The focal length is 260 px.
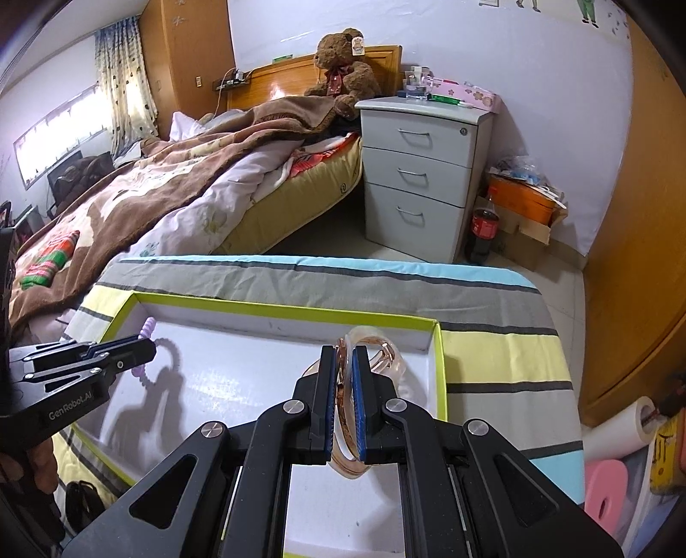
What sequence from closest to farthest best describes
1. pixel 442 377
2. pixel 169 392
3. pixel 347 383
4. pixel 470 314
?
pixel 347 383 → pixel 442 377 → pixel 169 392 → pixel 470 314

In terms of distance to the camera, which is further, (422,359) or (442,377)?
(422,359)

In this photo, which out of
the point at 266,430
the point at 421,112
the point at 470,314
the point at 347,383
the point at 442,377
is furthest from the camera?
the point at 421,112

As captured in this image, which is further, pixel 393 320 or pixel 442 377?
pixel 393 320

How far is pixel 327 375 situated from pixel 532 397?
15.8 centimetres

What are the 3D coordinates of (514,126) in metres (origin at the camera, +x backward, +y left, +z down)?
(-0.770, -0.722, -0.676)

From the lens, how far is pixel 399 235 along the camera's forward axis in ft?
3.255

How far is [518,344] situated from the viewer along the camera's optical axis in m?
0.175

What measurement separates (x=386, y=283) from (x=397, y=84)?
1128mm

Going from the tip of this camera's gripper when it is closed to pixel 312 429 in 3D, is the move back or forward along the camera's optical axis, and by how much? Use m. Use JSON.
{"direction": "back", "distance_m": 0.058}

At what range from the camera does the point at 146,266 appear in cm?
28.7

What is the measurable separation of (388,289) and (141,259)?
348 mm

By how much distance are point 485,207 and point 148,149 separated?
6.794 feet

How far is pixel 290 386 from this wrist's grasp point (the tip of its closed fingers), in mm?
63

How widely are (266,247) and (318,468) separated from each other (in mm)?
682

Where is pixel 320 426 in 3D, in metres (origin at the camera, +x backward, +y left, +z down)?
(-0.072, 0.006, 0.042)

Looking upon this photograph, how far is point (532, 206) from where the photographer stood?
76.8cm

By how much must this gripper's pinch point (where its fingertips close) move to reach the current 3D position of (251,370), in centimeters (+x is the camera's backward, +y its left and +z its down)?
(-5.1, 6.7, 2.4)

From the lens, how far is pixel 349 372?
115 millimetres

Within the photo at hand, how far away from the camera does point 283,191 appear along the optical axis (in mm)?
715

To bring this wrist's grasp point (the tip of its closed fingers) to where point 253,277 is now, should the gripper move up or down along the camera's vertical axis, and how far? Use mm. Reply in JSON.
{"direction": "up", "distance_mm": 48}

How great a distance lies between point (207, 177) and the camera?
65.3 centimetres

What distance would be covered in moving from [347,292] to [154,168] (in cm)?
132.4

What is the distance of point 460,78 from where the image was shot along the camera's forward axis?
0.774m

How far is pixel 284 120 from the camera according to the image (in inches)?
30.46

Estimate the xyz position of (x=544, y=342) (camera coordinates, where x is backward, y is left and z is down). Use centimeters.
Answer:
(-17.2, -17.2, 4.6)
